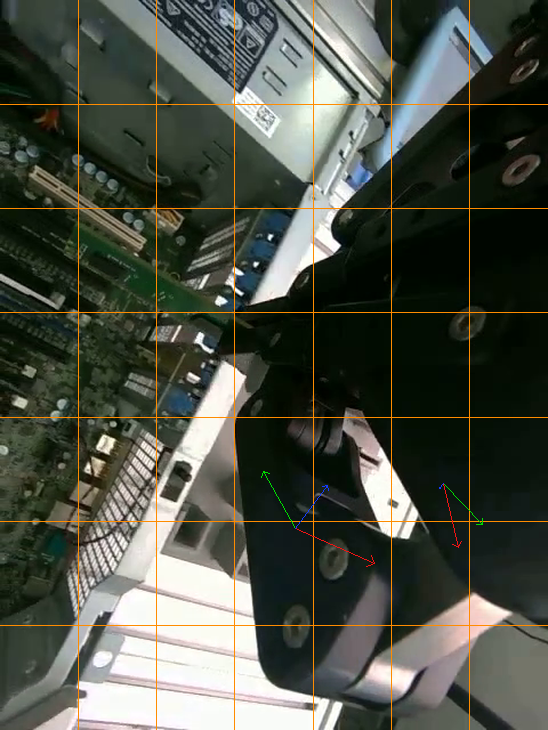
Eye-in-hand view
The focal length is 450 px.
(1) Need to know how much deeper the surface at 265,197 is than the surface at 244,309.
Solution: 12.4 cm
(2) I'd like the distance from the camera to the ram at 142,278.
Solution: 15.6 cm
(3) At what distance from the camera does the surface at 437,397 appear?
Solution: 7.1 cm
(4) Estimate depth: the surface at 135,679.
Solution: 39.0 cm
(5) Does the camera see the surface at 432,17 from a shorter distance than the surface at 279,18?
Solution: no
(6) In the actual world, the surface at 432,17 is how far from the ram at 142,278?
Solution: 50.1 cm
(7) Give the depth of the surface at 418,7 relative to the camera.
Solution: 46.1 cm
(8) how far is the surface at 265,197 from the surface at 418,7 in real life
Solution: 35.5 cm
